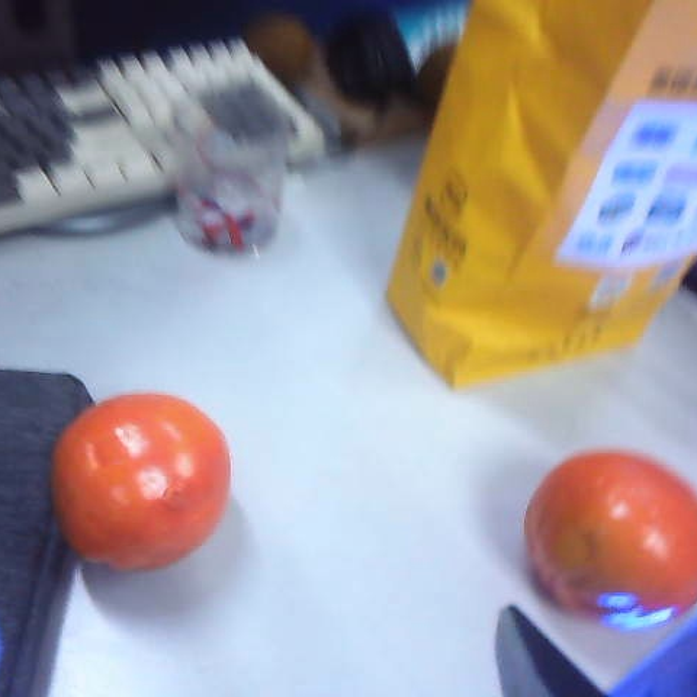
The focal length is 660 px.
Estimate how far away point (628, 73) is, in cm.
25.1
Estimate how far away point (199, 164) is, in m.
0.431
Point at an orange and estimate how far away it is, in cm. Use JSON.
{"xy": [622, 536], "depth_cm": 26.6}
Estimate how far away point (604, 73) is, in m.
0.256
